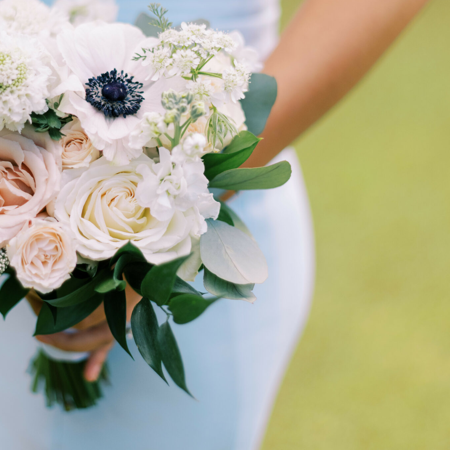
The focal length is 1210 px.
How much distance separates the camera from the white anemone flower seen at 110,84? Use cm.

71.8 cm or so.

Which of point 235,12 and the bridal bouquet seen at 74,172 is at the front, depth-wise?

The bridal bouquet seen at 74,172, I think.

Estimate the distance from the camera to point 88,161. Use cm.

Roughly 71.7 cm.

What's the distance between the white anemone flower seen at 110,84 and the cream white rose seen at 117,214? Use cm.

Somewhere around 7.7 cm.

Give me the depth of the cream white rose seen at 117,214. Use cm.

I'd estimate 70.3 cm.

Say the depth of point 168,363. Use cm.

Point 168,363 sits about 73.8 cm away.

